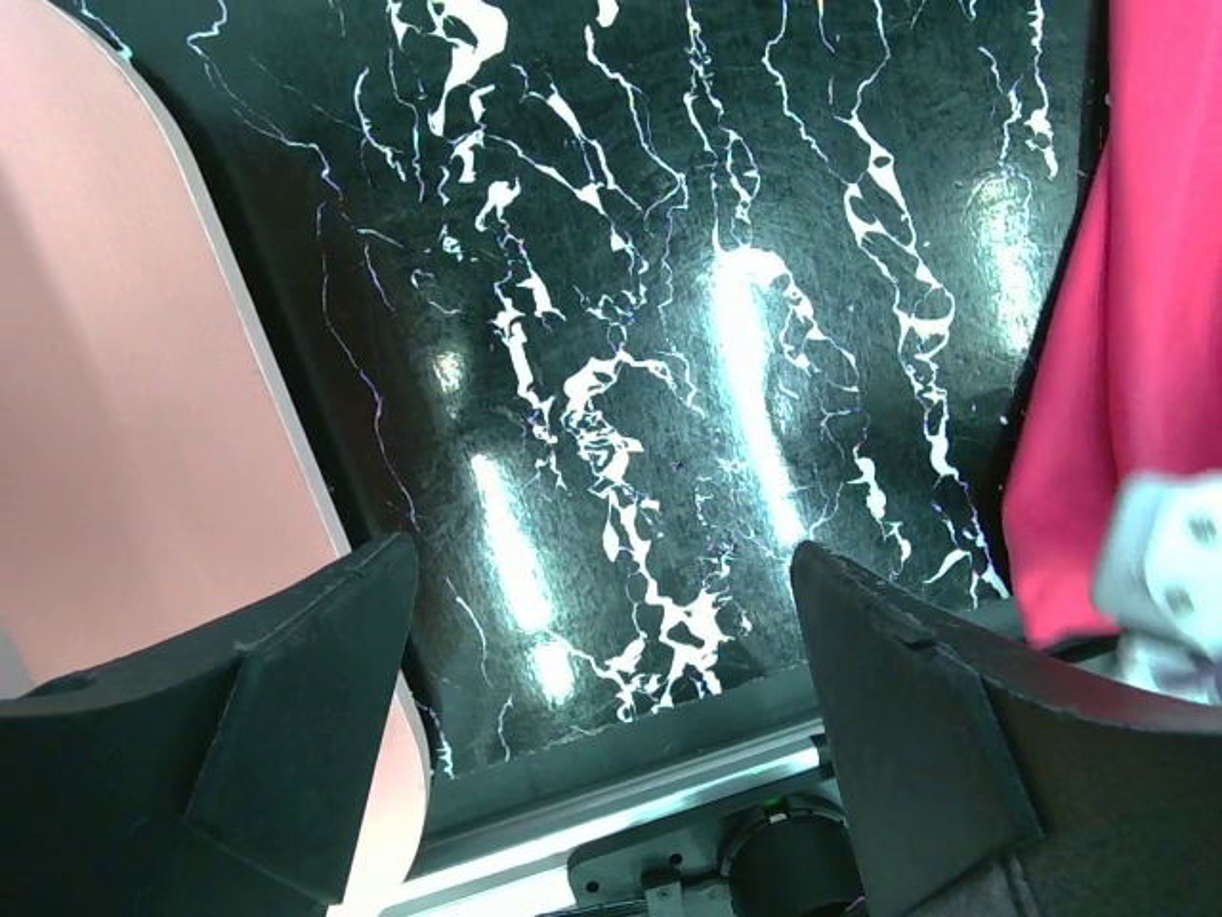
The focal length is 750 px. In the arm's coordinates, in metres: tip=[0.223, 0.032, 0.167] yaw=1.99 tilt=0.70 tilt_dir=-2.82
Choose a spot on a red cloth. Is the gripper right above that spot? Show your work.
Red cloth: pixel (1127, 400)
Where the gripper would land: (575, 447)
Gap right in the image ≈ 0.224 m
Gap up in the image ≈ 0.023 m
Image right, in the arm's axes = (cos(yaw), sin(yaw)) = (cos(1.99), sin(1.99)) = (-0.407, 0.913)
Image up, in the arm's axes = (-sin(yaw), cos(yaw)) = (-0.913, -0.407)
Move = gap right × image right + gap up × image up = 0.224 × (-0.407, 0.913) + 0.023 × (-0.913, -0.407) = (-0.112, 0.195) m
Target = tip + move = (0.223, 0.032) + (-0.112, 0.195) = (0.111, 0.227) m
Distance to move = √((-0.112)² + 0.195²) = 0.225 m
Lined up (within 0.02 m)? 0.225 ≥ 0.02, so no
